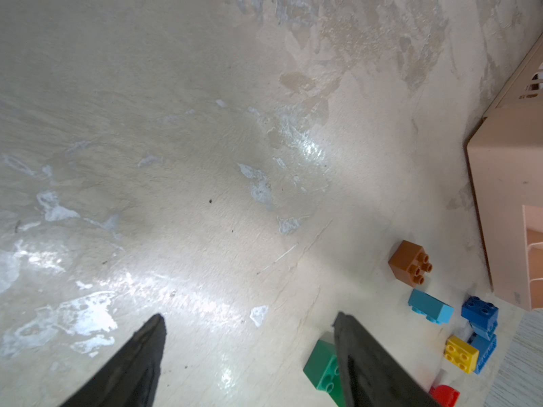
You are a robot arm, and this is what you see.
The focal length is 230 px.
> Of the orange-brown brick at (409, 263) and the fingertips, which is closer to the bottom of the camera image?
the fingertips
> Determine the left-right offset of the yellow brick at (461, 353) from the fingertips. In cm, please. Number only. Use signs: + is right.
30.0
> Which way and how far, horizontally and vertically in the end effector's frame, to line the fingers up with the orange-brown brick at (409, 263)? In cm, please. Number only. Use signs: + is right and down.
(15.4, 6.9)
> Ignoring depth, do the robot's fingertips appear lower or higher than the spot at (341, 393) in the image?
higher
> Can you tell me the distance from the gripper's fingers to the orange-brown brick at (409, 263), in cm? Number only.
20.2
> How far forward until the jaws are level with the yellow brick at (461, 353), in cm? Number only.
13.7
